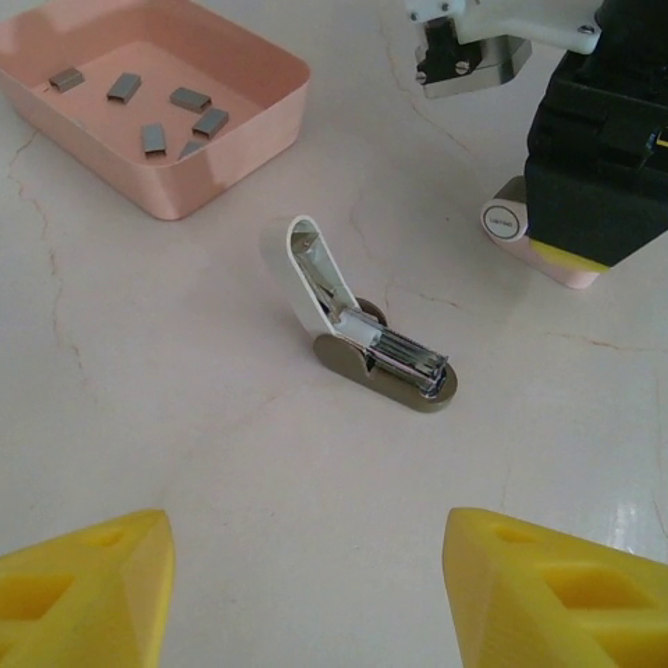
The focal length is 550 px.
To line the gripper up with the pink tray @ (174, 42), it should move 3.7 inches to the left and 3.6 inches up.
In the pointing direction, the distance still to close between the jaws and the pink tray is 14.5 inches.
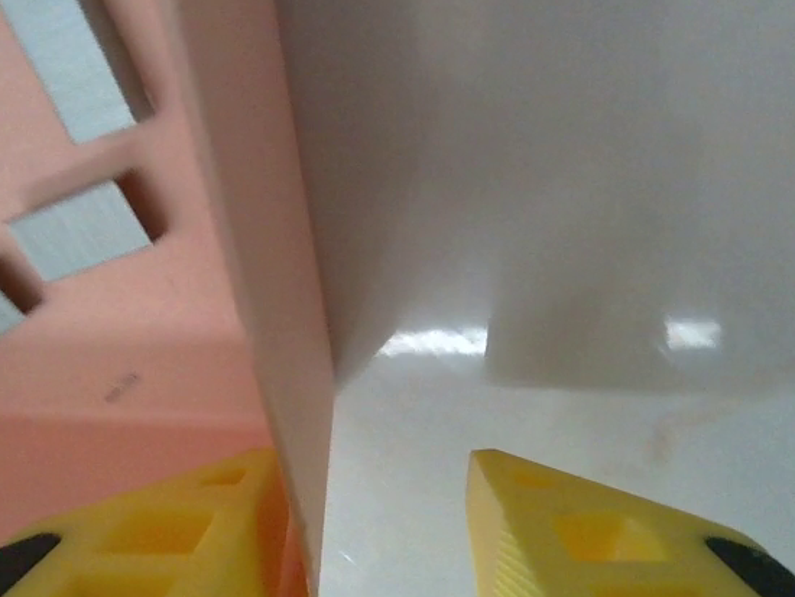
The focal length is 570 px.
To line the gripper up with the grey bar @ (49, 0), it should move 1.8 inches to the left and 2.8 inches up.
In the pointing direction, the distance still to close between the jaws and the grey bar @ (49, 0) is 0.6 inches.
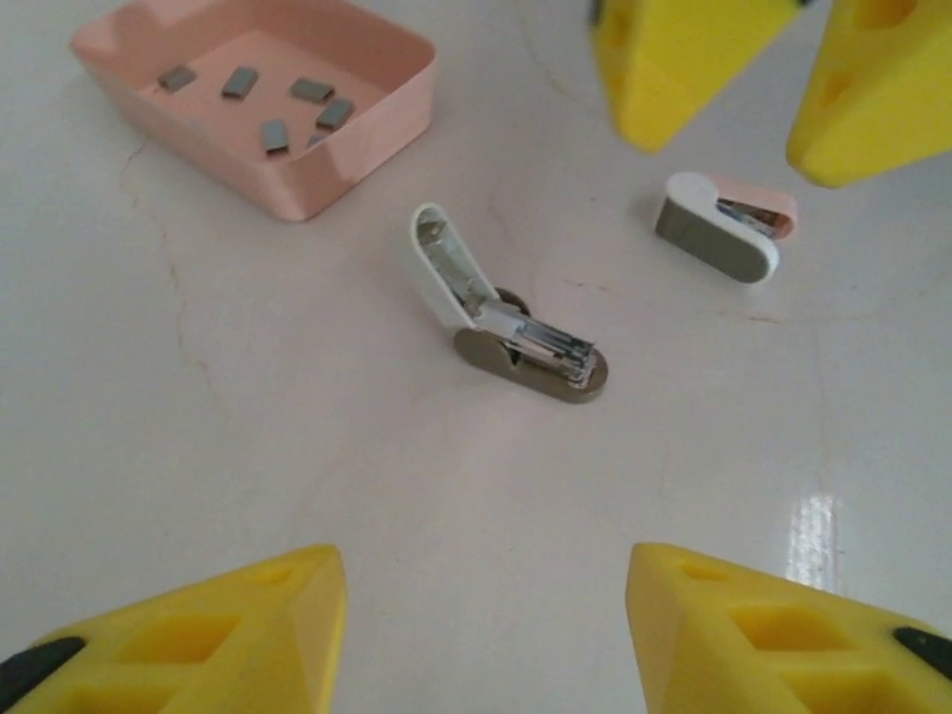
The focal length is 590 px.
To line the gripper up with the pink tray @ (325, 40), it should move 4.0 inches to the left and 3.7 inches up.
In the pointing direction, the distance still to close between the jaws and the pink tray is 13.8 inches.
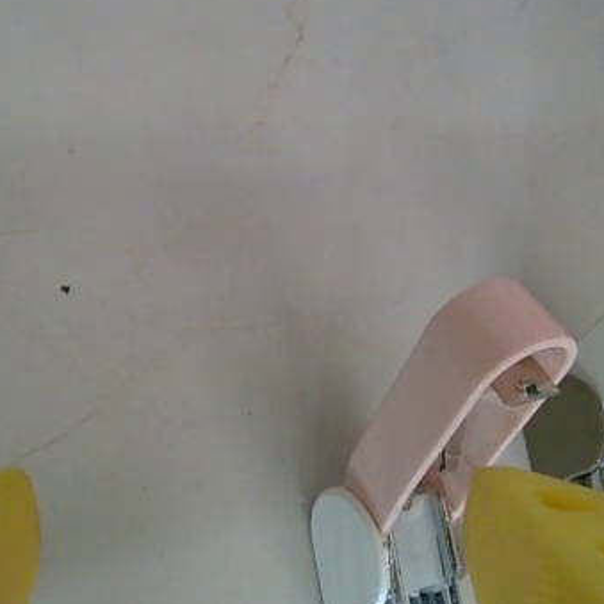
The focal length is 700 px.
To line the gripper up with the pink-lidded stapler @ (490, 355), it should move 1.5 inches to the right and 0.3 inches up.
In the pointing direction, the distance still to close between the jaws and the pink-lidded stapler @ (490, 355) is 1.0 inches.
